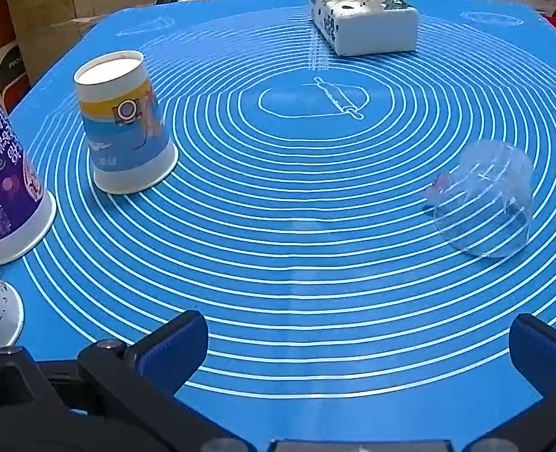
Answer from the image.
1. Depth to the blue mat at (336, 248), please. (Unit: inches) Answer in a sentence.
Looking through the camera, the blue mat at (336, 248) is about 10.5 inches away.
2. For this photo, is the tissue box at (364, 13) or the spot at pixel (30, 394) closer to the camera? Answer in a sentence.
Comparing the tissue box at (364, 13) with the spot at pixel (30, 394), the nearer to the camera is the spot at pixel (30, 394).
3. Identify the one closer to the camera: the spot at pixel (529, 394) or the spot at pixel (4, 331). Answer in a sentence.
Measured from the camera, the closer of the spot at pixel (529, 394) and the spot at pixel (4, 331) is the spot at pixel (529, 394).
4. Camera distance of the spot at pixel (14, 314)? (Unit: inches) Answer in a sentence.
From the lens, the spot at pixel (14, 314) is about 9.4 inches away.
5. Measure the tissue box at (364, 13) to the spot at pixel (30, 394), straight line. (Unit: inches) Answer in a sentence.
As the crow flies, the tissue box at (364, 13) to the spot at pixel (30, 394) is 17.3 inches.
